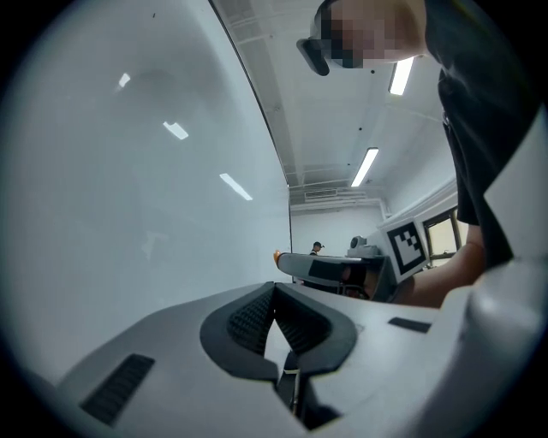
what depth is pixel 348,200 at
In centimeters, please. Approx. 348 cm.
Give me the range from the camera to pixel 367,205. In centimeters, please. Approx. 364 cm.
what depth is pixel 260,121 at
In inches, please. Approx. 14 in.
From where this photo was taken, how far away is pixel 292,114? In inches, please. Approx. 70 in.
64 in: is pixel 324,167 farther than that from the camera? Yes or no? Yes.
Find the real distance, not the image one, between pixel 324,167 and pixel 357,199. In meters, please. Approx. 1.44 m.
